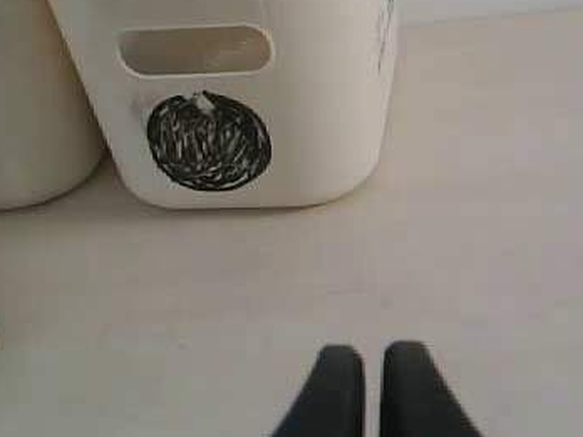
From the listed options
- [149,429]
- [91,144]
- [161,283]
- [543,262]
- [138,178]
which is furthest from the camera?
[91,144]

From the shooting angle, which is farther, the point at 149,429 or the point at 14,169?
the point at 14,169

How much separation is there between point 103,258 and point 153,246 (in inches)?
1.09

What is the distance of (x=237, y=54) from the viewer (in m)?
0.440

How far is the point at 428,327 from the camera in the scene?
15.22 inches

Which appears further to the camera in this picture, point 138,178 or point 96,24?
point 138,178

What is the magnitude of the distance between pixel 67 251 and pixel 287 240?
0.126 m

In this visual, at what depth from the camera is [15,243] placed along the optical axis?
503 mm

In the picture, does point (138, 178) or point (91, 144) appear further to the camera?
point (91, 144)

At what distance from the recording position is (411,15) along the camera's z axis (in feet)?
2.197

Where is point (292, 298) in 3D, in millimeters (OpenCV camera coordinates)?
(1, 40, 420)

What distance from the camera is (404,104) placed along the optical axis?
564mm

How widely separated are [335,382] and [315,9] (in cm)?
31.7

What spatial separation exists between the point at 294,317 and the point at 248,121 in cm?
10.7

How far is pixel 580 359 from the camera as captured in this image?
35.3cm

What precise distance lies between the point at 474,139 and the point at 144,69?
0.677ft

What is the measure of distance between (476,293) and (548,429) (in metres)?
0.085

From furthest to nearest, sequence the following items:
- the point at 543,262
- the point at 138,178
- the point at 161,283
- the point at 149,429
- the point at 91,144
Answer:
the point at 91,144 → the point at 138,178 → the point at 161,283 → the point at 543,262 → the point at 149,429

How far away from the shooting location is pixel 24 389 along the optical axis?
40.3cm

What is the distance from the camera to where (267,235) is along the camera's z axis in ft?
1.533

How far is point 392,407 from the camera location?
3.83 inches

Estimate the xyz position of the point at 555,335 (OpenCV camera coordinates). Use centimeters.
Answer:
(11.9, 5.3, 36.7)

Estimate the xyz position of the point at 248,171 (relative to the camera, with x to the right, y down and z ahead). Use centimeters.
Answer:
(-2.4, -2.6, 46.3)
